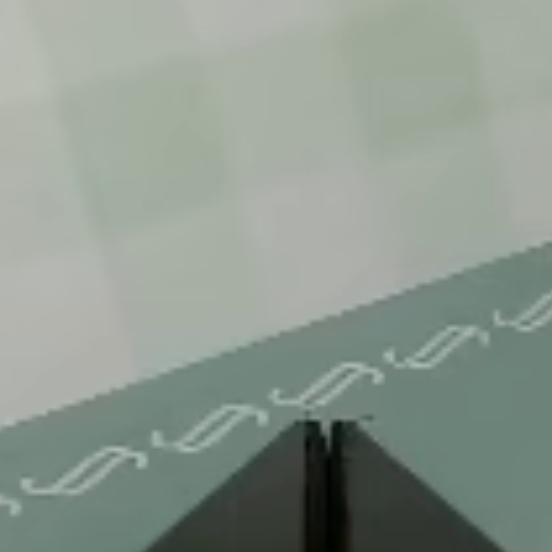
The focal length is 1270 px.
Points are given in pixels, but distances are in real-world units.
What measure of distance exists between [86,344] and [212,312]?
0.03 m

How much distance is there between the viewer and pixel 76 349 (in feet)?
1.09

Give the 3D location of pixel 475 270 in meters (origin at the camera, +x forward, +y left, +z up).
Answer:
(0.362, -0.058, 0.002)

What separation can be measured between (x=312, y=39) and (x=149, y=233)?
6.9 centimetres

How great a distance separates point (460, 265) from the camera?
14.20 inches

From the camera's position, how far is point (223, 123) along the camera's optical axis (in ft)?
1.11

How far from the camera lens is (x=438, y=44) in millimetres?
354

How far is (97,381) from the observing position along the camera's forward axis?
1.097 ft

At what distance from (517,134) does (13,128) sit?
14.2 cm

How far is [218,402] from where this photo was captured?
34.4 centimetres

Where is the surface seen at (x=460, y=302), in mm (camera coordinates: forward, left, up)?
(362, -53, -8)

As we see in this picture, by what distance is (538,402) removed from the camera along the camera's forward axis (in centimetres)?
37.1

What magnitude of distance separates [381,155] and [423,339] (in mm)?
54

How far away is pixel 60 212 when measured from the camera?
1.078ft

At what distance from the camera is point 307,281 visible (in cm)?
34.8

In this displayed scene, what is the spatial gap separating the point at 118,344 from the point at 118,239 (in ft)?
0.09

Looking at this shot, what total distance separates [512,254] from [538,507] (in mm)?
76

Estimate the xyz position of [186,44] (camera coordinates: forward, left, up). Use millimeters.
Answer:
(334, 23, 61)
